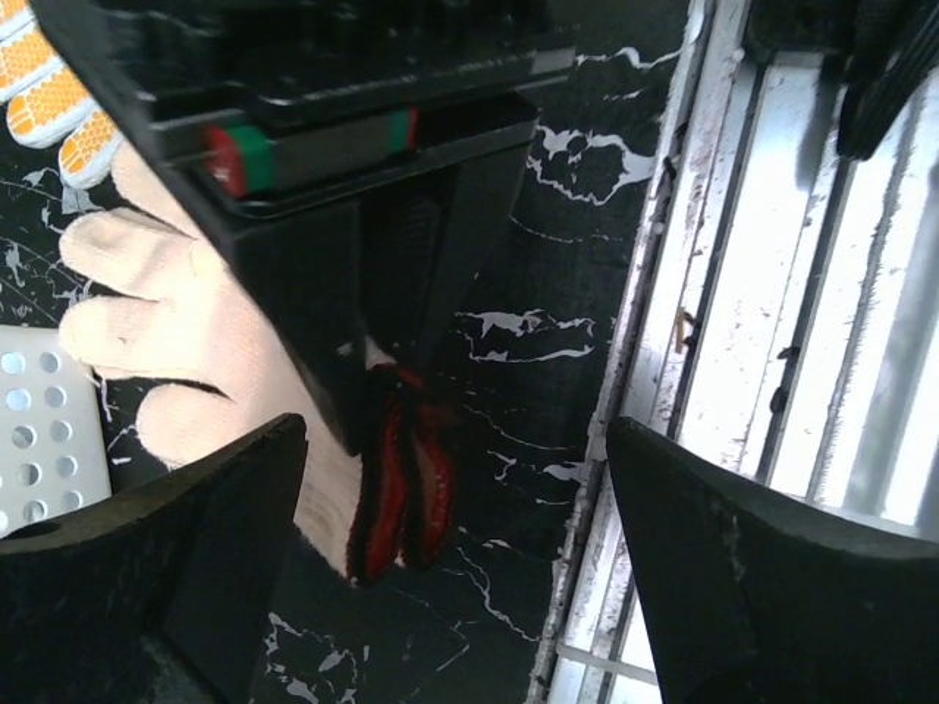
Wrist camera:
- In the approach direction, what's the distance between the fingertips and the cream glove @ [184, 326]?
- 68 mm
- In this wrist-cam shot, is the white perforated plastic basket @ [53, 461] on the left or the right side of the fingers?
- left
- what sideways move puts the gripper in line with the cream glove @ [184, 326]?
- left 105 mm
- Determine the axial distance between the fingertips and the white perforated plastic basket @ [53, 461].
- 35 mm
